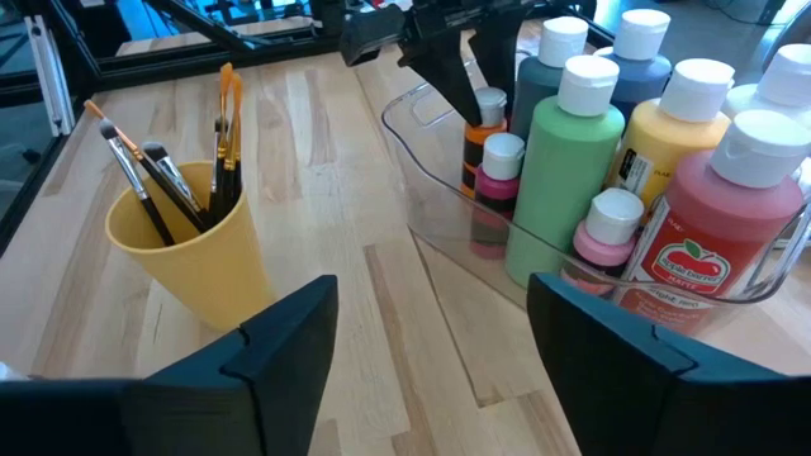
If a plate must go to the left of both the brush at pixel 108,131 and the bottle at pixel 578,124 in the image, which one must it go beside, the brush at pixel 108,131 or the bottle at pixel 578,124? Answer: the brush
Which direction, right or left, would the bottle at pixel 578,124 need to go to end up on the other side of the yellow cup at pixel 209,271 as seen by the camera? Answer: left
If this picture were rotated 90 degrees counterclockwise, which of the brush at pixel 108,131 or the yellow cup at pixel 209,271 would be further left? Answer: the brush
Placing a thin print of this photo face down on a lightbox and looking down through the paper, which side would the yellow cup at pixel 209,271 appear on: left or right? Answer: right
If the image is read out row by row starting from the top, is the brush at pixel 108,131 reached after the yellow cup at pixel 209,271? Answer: no
